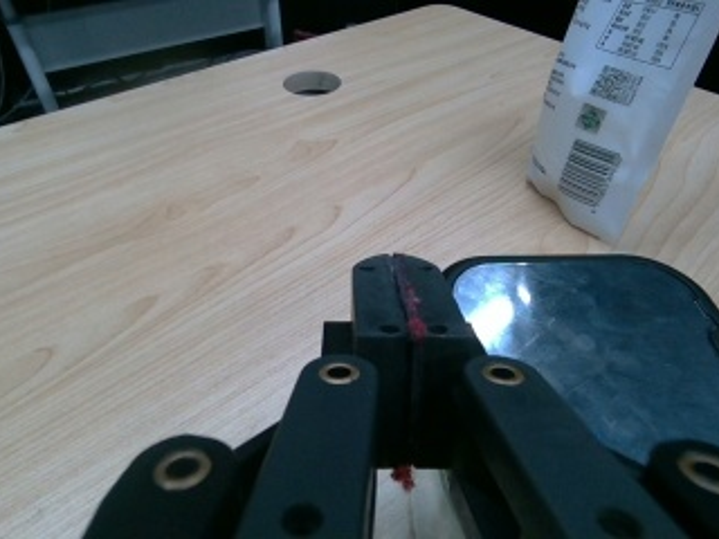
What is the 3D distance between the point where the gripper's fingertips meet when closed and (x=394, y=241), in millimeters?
163

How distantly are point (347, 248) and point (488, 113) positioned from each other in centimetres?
19.3

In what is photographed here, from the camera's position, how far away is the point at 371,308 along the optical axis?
0.088 meters

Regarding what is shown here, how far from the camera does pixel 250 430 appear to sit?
7.58 inches

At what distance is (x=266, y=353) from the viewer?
0.219 m

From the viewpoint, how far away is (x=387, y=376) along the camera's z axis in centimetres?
8.1

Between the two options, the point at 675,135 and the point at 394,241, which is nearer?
the point at 394,241

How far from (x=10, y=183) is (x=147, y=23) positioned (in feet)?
4.415

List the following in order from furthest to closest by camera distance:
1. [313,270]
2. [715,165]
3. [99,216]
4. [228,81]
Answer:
[228,81] > [715,165] > [99,216] > [313,270]

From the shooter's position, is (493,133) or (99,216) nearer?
(99,216)

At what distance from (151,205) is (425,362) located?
10.22 inches

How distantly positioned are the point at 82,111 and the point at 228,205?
0.181 m

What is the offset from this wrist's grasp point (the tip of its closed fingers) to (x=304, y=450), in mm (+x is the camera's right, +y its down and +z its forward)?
(-12, 13, -57)

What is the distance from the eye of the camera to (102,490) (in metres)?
0.174

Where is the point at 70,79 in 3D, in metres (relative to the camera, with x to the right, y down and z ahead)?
(-0.850, -0.559, 1.400)

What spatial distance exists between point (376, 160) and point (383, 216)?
0.200ft

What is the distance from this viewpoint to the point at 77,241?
268 mm

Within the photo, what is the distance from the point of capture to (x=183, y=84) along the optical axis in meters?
0.412

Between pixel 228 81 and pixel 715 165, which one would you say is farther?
pixel 228 81

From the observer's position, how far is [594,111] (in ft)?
0.827

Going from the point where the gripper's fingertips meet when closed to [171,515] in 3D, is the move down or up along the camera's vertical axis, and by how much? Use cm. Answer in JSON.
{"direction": "down", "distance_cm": 1.8}

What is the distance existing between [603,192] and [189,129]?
0.918ft

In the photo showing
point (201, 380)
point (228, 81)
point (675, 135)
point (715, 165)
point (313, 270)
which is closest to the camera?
point (201, 380)

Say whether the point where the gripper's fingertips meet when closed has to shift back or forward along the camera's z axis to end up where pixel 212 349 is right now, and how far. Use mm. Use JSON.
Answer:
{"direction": "forward", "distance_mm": 106}

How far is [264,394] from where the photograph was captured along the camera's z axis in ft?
0.670

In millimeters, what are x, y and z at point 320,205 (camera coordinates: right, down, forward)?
(-24, -39, 296)

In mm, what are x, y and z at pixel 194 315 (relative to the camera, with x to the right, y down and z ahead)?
(-80, 22, 233)
